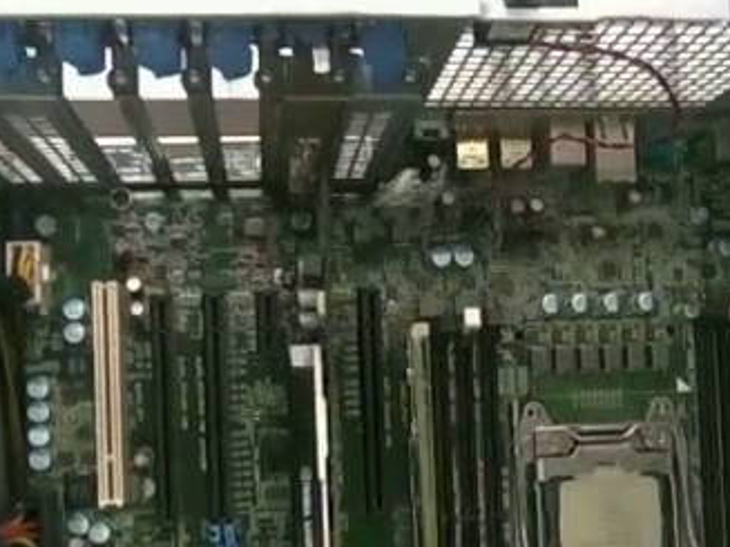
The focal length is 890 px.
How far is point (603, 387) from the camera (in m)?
0.372
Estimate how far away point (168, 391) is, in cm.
34.6
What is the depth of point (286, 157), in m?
0.308
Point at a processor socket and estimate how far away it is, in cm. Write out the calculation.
Pixel: (603, 534)
Opposite edges: (514, 527), (690, 521)
Apparent size = sqrt((690 - 514)**2 + (527 - 521)**2) = 176 px
Actual size ~ 7.6 cm
Depth = focal length * actual size / apparent size = 890 * 7.6 / 176 = 38.4 cm
